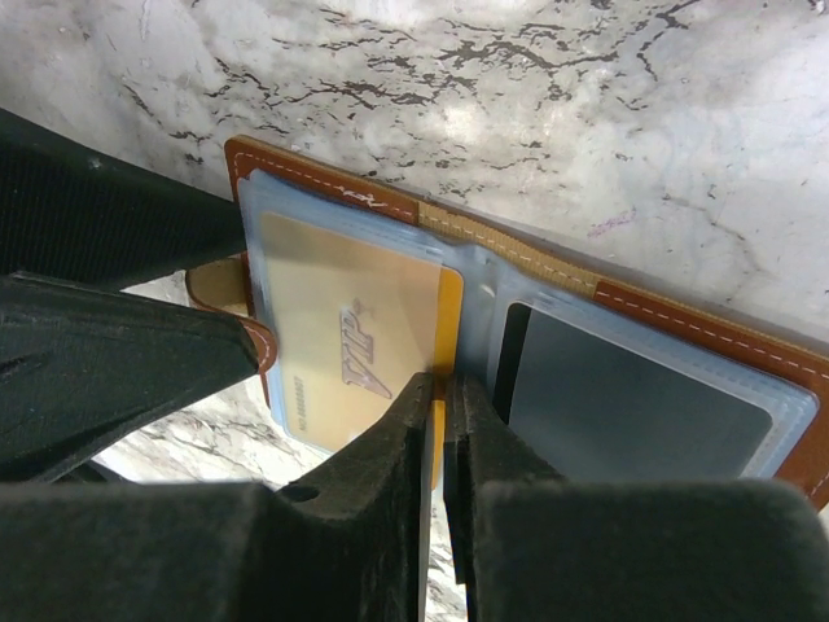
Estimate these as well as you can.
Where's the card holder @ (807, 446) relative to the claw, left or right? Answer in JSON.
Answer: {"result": "right"}
